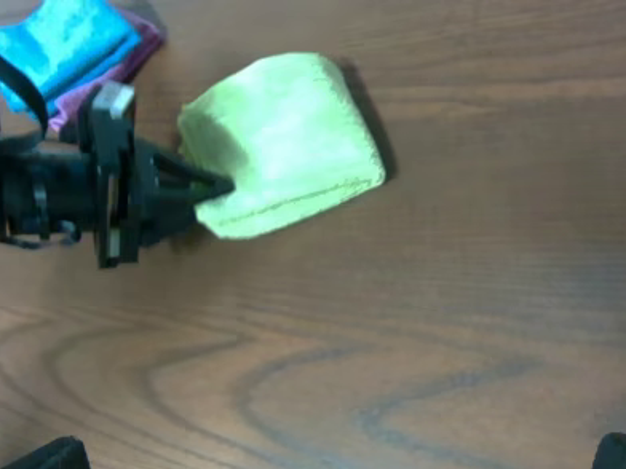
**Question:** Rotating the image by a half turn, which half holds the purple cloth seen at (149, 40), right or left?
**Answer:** Right.

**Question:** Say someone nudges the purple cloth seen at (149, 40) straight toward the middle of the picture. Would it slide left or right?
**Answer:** Right.

